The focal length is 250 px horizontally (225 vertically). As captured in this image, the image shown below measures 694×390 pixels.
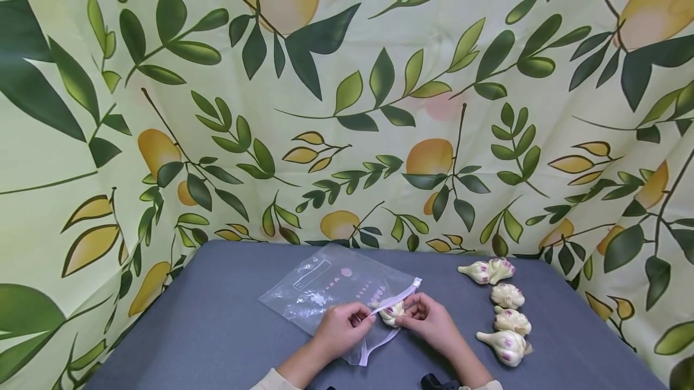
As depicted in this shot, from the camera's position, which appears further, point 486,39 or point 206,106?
point 206,106

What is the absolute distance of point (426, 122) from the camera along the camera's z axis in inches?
20.15

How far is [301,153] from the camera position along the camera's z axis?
55.7 centimetres

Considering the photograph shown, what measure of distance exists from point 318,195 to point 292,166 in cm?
11.2

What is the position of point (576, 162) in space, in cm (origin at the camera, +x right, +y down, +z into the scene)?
(51.5, -8.0, 55.8)

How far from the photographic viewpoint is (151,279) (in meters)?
0.484

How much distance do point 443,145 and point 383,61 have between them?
0.708 ft

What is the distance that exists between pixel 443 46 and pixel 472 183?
0.342 m

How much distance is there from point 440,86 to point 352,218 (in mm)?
403

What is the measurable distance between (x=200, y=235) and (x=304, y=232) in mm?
293

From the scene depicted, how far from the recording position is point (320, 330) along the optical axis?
0.447m

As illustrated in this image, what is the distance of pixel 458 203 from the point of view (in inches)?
25.66

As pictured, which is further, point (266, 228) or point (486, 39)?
point (266, 228)

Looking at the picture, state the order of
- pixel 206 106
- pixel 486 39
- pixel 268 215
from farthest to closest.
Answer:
1. pixel 268 215
2. pixel 206 106
3. pixel 486 39

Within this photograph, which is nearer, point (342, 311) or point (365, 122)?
point (342, 311)

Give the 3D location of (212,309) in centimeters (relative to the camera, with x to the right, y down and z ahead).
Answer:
(-28.7, 27.3, 53.9)

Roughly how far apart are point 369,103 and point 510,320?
0.552 metres

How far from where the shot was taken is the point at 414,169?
1.883 ft

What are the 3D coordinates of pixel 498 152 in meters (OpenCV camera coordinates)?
(0.346, -0.108, 0.568)

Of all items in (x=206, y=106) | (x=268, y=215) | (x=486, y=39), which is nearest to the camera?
(x=486, y=39)

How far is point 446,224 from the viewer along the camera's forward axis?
0.689 metres

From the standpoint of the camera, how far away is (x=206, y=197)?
0.655m

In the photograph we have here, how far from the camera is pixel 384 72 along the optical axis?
0.455 metres
